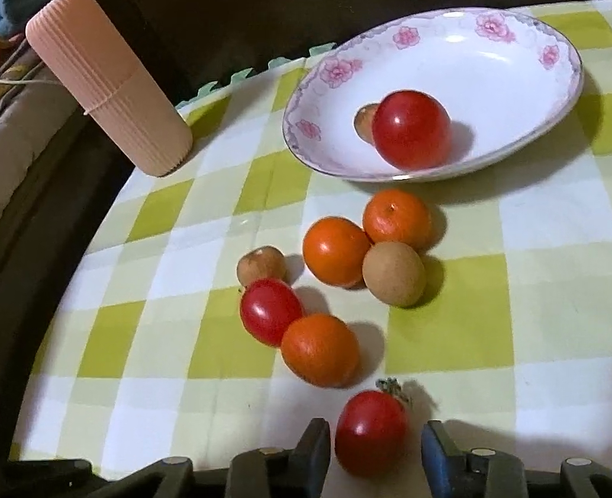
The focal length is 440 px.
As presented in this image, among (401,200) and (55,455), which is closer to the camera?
(401,200)

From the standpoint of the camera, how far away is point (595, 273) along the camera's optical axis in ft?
0.519

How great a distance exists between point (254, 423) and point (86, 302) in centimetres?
20.0

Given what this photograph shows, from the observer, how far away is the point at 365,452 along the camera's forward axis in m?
0.125

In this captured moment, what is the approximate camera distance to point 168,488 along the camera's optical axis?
0.072m

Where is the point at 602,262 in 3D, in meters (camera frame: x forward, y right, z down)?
(0.159, 0.126, 0.001)

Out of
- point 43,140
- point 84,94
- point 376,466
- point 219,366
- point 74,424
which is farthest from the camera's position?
point 43,140

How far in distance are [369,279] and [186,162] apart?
24.2 centimetres

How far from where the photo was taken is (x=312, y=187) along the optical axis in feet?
0.891

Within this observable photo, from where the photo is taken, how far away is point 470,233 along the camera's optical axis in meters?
0.201

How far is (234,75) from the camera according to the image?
1.440 feet

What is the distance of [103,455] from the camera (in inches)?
8.65

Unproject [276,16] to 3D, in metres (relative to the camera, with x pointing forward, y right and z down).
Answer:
(0.378, -0.035, -0.222)

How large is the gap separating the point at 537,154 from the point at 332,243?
4.73 inches

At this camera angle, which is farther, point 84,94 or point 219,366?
point 84,94

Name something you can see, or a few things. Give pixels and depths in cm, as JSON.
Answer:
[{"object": "glossy floral plate", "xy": [560, 95], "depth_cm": 19.6}]

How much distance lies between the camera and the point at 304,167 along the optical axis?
287mm

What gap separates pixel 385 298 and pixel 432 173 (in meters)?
0.059
